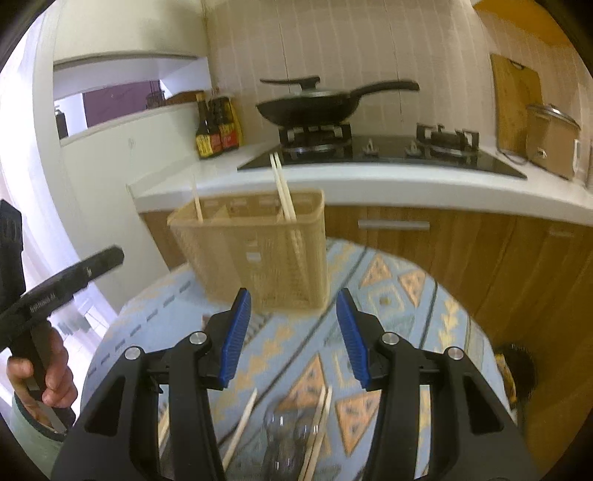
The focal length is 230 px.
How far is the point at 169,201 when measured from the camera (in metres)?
0.519

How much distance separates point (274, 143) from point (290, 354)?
0.837 m

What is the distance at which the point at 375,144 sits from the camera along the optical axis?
576 mm

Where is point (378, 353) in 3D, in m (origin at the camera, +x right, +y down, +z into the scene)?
(0.030, 0.041, 0.071)

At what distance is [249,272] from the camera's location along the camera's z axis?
261 mm

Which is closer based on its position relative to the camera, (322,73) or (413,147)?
(413,147)

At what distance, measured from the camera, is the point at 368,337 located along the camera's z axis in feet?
0.257

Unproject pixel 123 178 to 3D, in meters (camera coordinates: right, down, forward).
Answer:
(-0.507, -0.183, 0.513)

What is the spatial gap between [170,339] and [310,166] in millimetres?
414

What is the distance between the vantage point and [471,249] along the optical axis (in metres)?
0.390

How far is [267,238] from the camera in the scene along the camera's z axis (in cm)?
22.5

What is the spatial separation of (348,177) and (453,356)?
14.05 inches

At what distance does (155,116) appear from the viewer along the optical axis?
588mm

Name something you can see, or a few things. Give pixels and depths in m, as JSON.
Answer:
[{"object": "tan perforated utensil basket", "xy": [259, 252], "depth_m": 0.238}, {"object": "single chopstick", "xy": [197, 205], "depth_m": 0.290}]

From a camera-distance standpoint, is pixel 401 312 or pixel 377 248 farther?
pixel 377 248

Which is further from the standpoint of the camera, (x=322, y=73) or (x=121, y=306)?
(x=322, y=73)

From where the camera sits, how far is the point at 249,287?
0.910 feet

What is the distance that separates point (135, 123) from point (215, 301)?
631 mm
